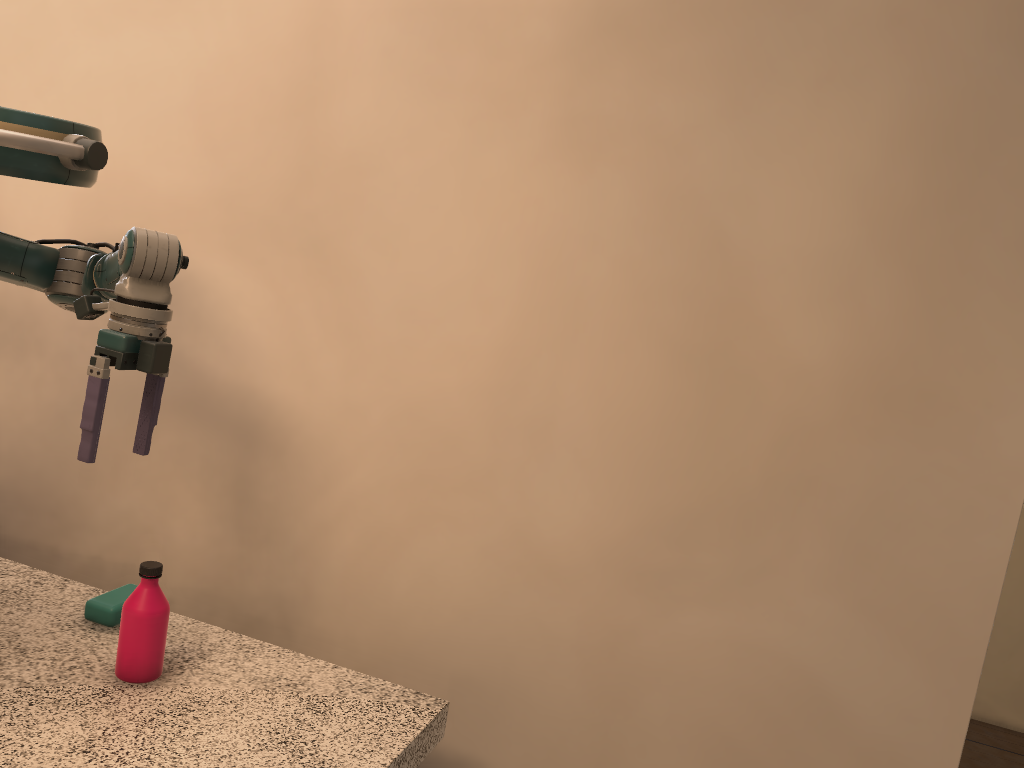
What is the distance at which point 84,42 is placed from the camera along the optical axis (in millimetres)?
1469

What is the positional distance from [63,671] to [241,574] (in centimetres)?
34.6

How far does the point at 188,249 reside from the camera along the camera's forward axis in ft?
4.727

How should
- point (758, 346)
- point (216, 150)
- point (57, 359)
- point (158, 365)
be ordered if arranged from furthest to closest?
point (57, 359), point (216, 150), point (758, 346), point (158, 365)

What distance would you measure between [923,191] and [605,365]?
43.3cm

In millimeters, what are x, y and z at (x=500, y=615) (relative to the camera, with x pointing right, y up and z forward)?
(-16, -321, 1330)

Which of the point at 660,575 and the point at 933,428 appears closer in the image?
the point at 933,428

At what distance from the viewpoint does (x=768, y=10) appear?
1.159 metres

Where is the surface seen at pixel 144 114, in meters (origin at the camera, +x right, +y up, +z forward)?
(-0.554, 0.406, 1.446)

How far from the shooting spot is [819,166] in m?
1.155

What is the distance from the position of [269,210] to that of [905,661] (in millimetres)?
1044

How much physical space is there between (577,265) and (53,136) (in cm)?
63.7

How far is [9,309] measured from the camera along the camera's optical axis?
155.5 centimetres

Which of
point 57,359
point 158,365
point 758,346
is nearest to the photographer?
point 158,365

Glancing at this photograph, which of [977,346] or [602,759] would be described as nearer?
[977,346]

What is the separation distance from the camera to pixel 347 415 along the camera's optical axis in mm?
1379

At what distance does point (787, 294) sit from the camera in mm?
1178

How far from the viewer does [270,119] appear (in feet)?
4.529

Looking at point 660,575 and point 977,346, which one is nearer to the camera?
point 977,346

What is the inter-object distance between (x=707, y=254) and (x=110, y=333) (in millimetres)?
715

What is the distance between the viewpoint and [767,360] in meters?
1.192

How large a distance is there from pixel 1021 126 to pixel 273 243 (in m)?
0.978

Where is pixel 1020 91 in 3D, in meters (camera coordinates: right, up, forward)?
(0.574, 0.330, 1.083)
